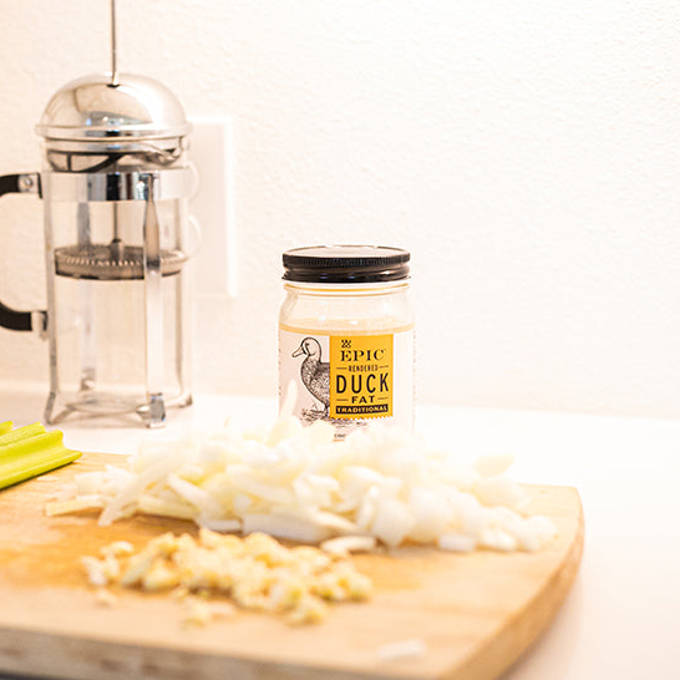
Input: i wonder if the glass jar at column 346, row 338 is wider than 4 cm
Output: Yes
Input: Which is the more distant of the glass jar at column 346, row 338 and the glass carafe at column 105, row 252?
Output: The glass carafe
